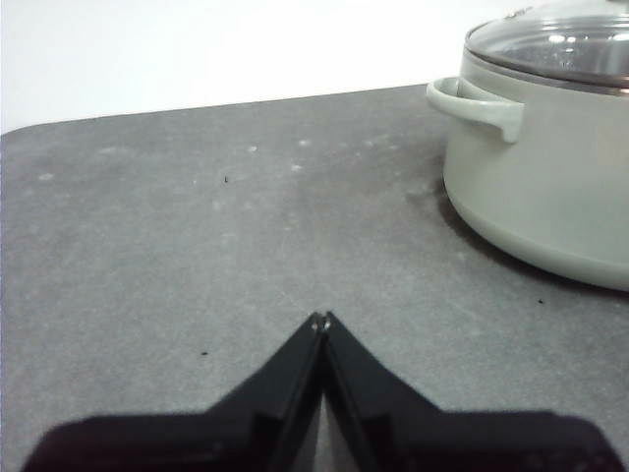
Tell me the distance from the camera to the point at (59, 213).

43.4 cm.

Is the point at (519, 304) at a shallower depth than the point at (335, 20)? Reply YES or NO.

YES.

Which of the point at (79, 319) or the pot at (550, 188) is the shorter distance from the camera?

The pot at (550, 188).

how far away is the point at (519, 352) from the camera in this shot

26.2 cm.

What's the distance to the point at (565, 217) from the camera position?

26.7 cm.

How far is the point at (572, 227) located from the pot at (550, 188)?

2.7 cm.

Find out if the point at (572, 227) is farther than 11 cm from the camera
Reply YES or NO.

YES.

